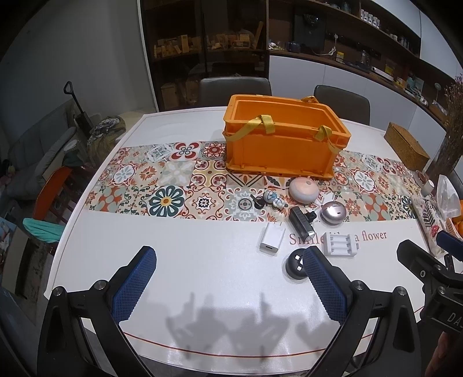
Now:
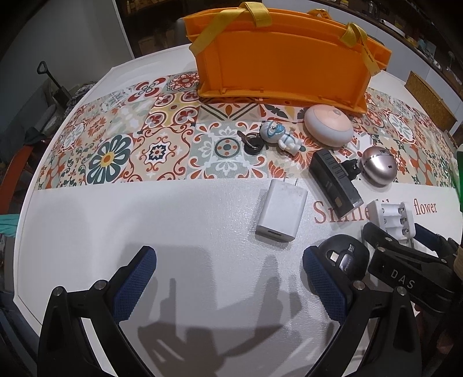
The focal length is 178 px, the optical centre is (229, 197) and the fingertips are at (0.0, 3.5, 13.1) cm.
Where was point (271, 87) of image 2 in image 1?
[272, 165]
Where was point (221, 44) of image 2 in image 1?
[244, 139]
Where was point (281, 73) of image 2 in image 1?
[278, 157]
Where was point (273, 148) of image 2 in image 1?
[270, 205]
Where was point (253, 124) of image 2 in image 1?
[259, 190]
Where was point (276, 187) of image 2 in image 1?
[270, 226]
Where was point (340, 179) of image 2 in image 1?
[303, 222]
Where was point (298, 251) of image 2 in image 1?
[280, 257]
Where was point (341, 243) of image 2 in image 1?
[301, 251]
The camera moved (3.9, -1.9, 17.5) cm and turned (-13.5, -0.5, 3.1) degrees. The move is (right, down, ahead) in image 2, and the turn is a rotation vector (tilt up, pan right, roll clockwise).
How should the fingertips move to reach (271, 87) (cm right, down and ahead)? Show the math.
In image 1: (272, 165)
Lens distortion: too large to triangulate
Depth by eye ~ 22.8 cm
Right of the camera ~ 6.4 cm
Down from the camera ~ -16.7 cm
From the fingertips = (right, down, depth) - fingertips = (6.4, -16.7, 22.8) - (0.0, 3.5, 13.1) = (6.4, -20.2, 9.7) cm
Between the fingers? no
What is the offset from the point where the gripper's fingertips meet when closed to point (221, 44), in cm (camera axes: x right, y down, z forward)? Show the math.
In image 1: (244, 139)
Lens distortion: too large to triangulate
Depth by eye ~ 16.3 cm
Right of the camera ~ -1.0 cm
Down from the camera ~ -19.3 cm
From the fingertips = (right, down, depth) - fingertips = (-1.0, -19.3, 16.3) - (0.0, 3.5, 13.1) = (-1.0, -22.8, 3.2) cm
Between the fingers? no
